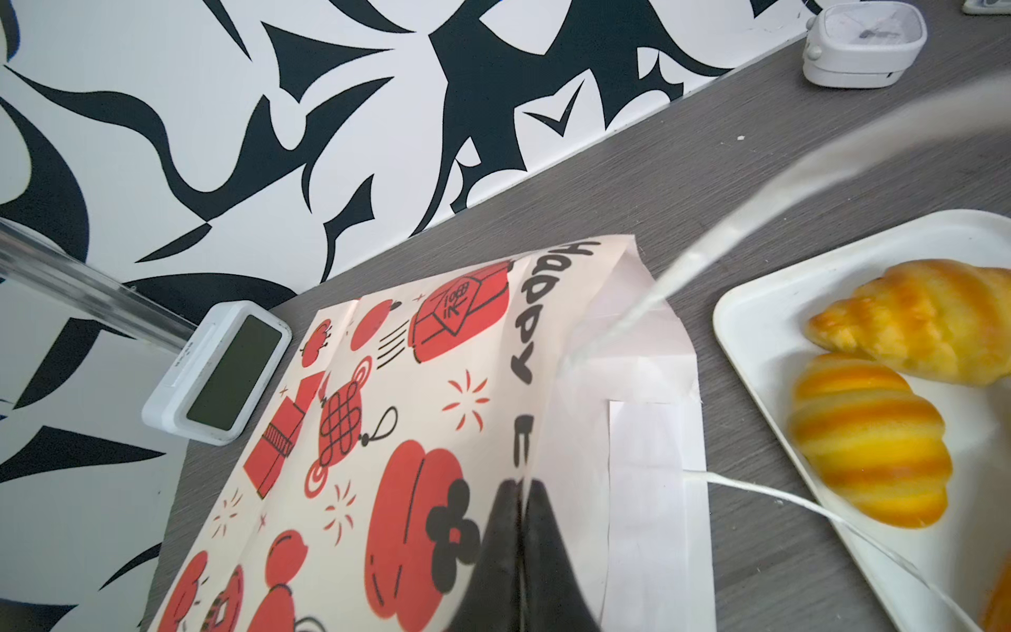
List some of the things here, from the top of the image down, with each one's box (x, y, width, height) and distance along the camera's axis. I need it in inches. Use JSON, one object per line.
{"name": "white digital timer", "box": [803, 1, 124, 87], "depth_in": 13.9}
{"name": "white digital timer", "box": [142, 301, 150, 144], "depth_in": 14.1}
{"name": "yellow bread", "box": [788, 353, 164, 175], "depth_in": 7.5}

